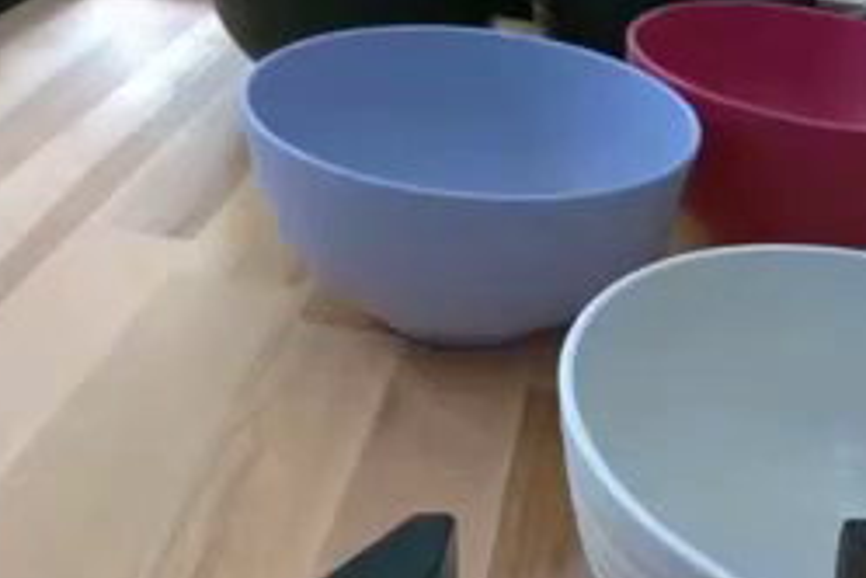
How wide must the gripper open to fit around the lavender bowl near [474, 158]? [centimetres] 12.6 centimeters
From this vantage point, how far off is the white bowl near [808, 388]? [centimetres] 31.8 centimeters
